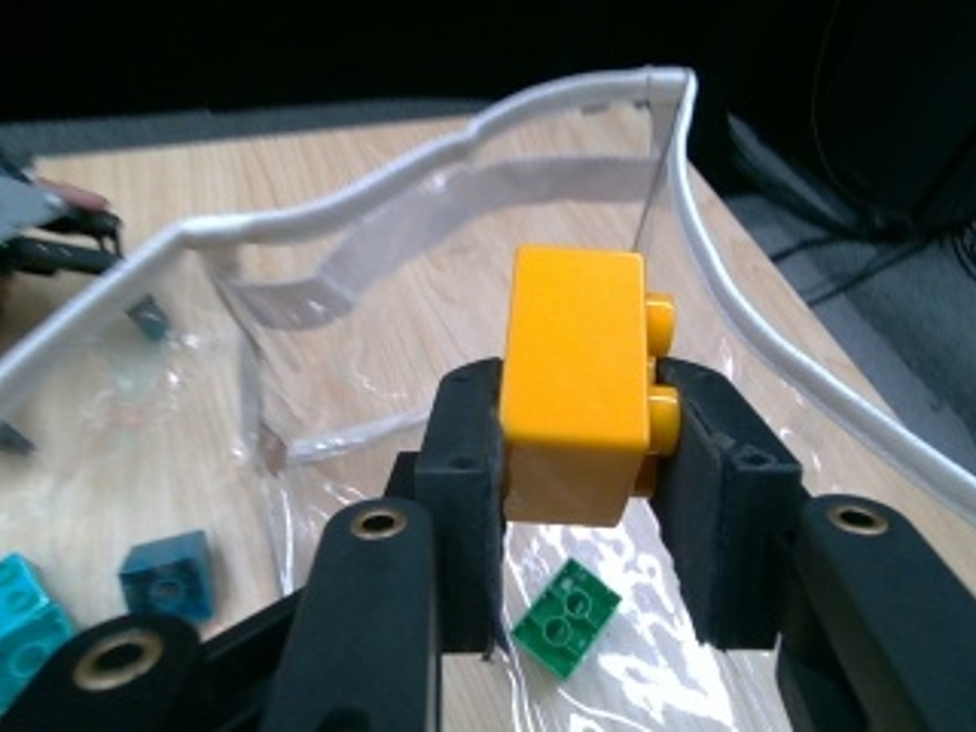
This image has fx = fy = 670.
Prompt: Which one is closer up, the green brick located at x=565, y=614 or the orange brick located at x=577, y=382?
A: the orange brick
B: the green brick
Response: A: the orange brick

Prompt: I'm curious how wide the green brick located at x=565, y=614 is.
A: 54mm
B: 16mm
C: 29mm
Response: C: 29mm

Prompt: Need to know how long the green brick located at x=565, y=614 is before moving on.
A: 154mm
B: 43mm
C: 101mm
D: 66mm
Response: B: 43mm

